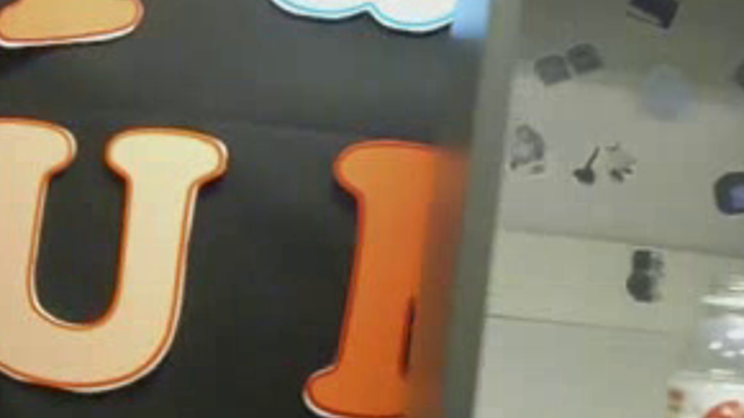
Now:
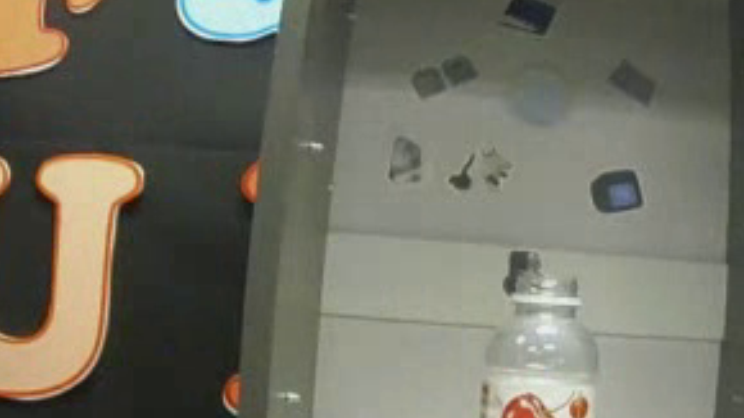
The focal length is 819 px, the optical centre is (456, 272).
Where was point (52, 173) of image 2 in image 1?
[123, 148]
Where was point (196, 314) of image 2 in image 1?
[279, 304]
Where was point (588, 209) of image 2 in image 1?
[710, 209]
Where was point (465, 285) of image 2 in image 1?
[588, 284]
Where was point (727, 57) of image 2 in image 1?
out of view
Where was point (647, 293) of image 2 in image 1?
out of view
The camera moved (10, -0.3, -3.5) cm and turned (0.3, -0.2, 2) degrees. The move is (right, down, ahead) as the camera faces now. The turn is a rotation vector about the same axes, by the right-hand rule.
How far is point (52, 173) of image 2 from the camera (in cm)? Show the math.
In image 1: (123, 148)
Lens distortion: too large to triangulate
Depth by eye ≈ 82.2 cm
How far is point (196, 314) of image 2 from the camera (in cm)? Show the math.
In image 1: (279, 304)
Lens distortion: too large to triangulate
Depth by eye ≈ 83.2 cm
